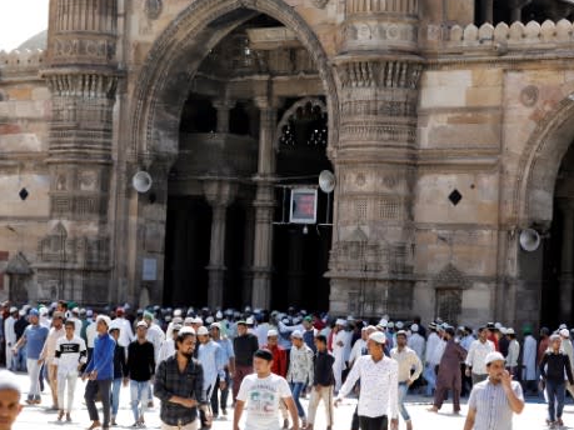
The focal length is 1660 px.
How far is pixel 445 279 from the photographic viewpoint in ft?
95.6

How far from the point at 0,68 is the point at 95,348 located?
56.9ft

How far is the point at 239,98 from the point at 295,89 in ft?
4.59

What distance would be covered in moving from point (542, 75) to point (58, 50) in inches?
397

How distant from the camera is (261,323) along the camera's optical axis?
3041 cm

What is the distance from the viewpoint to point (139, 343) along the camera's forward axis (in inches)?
731

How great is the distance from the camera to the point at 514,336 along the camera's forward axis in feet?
91.8

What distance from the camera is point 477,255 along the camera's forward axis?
95.6ft

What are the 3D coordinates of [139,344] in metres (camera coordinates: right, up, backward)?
(-1.66, -1.45, -18.61)

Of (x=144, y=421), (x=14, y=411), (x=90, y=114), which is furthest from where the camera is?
(x=90, y=114)

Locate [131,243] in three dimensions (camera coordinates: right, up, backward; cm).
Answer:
(-315, -57, -3360)

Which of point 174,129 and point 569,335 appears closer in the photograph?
point 569,335

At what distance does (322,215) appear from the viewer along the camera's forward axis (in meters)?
37.5

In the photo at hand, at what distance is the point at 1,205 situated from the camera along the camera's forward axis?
34.9 metres

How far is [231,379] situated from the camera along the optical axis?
21.5 metres

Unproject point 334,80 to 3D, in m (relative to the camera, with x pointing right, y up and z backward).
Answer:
(0.87, 2.47, -30.47)

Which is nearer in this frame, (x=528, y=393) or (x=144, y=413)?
(x=144, y=413)

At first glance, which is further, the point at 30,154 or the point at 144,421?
the point at 30,154

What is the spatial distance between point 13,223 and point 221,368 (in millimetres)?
14495

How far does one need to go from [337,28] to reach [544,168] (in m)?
4.70

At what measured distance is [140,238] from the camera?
33758 millimetres

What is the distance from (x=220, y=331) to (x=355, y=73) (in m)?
8.32

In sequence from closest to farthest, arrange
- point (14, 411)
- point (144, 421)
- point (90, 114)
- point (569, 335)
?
point (14, 411) → point (144, 421) → point (569, 335) → point (90, 114)
